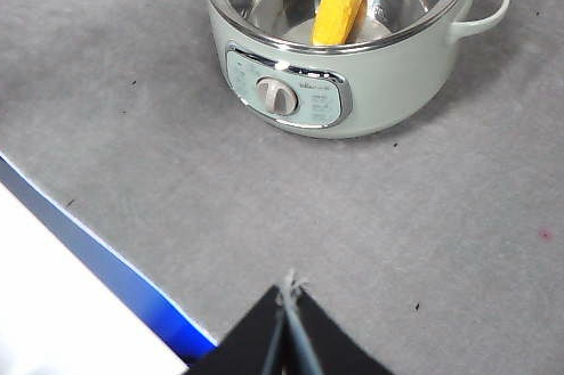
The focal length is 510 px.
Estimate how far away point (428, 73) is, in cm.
44.9
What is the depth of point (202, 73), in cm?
56.7
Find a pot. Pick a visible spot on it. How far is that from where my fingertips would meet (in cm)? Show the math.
Where the fingertips would meet: at (290, 297), depth ≈ 13.4 cm
Pot: at (354, 88), depth ≈ 41.3 cm
Ahead = object depth - fingertip depth = 41.3 - 13.4 = 27.9 cm
Right of the fingertips ≈ 5.1 cm
Down from the fingertips ≈ -11.4 cm
Distance = √(ahead² + right² + down²) = √(27.9² + 5.1² + (-11.4)²) = 30.6 cm
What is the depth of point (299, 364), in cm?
10.6
